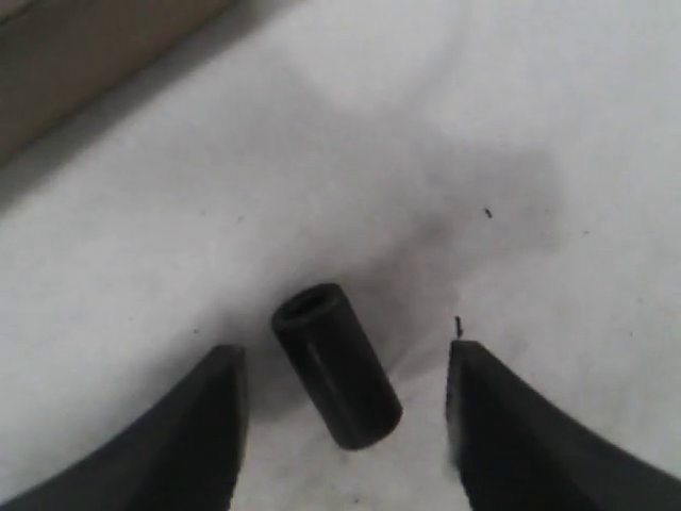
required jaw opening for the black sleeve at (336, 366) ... 2 cm
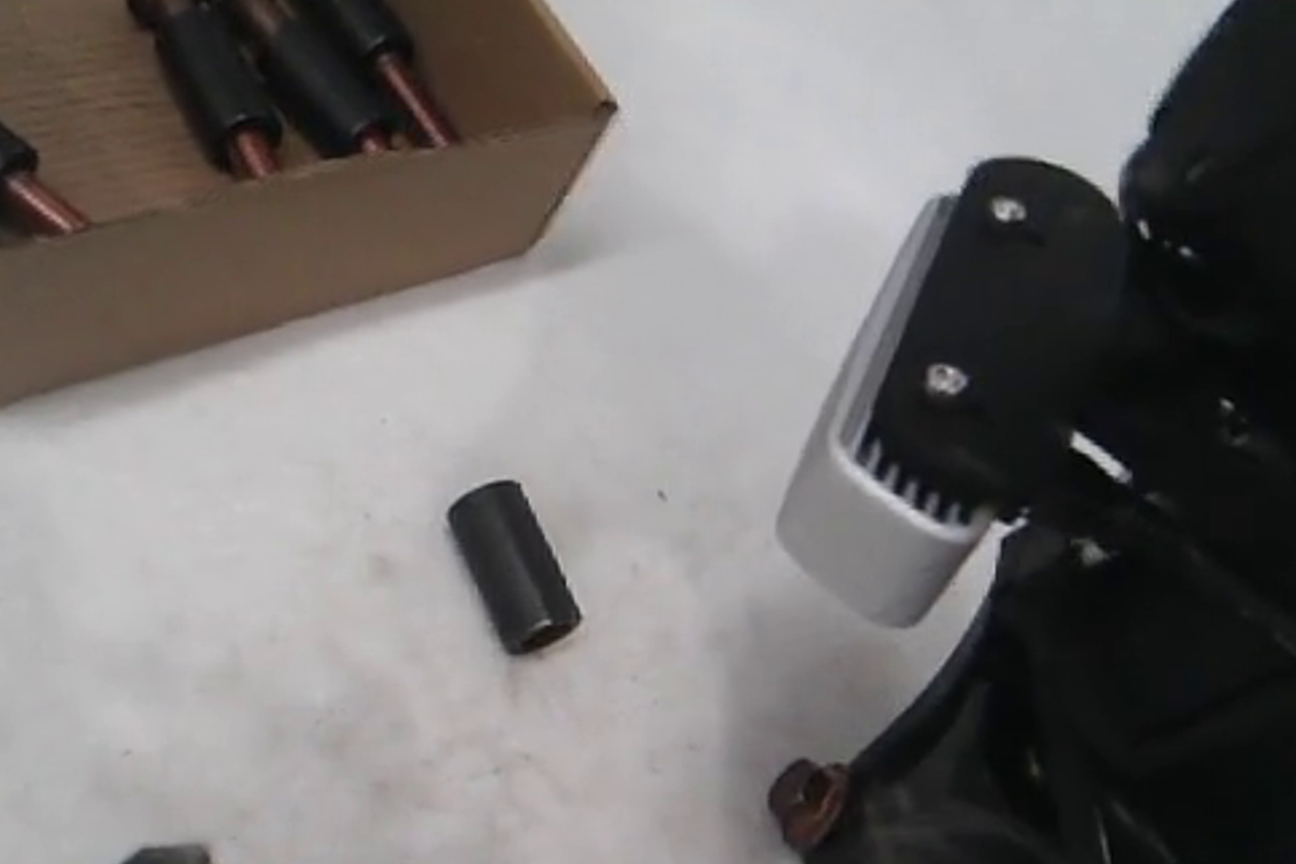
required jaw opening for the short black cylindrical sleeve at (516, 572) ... 2 cm
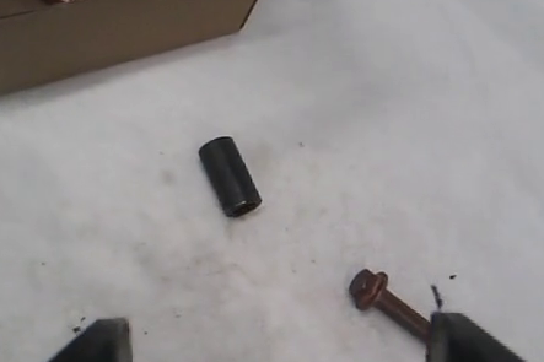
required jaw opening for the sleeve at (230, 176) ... 2 cm
